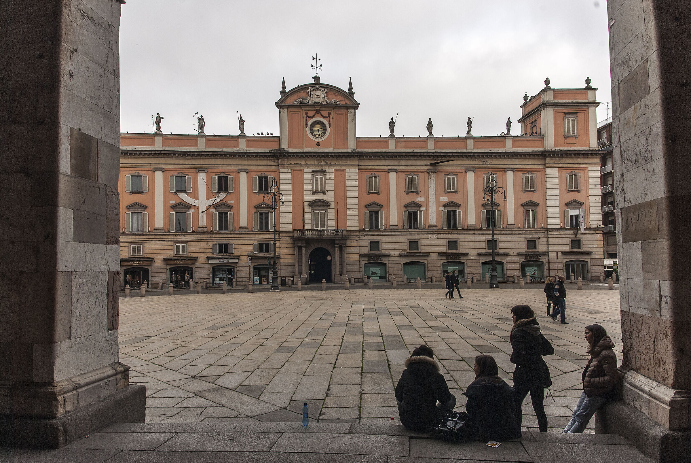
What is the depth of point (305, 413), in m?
4.688
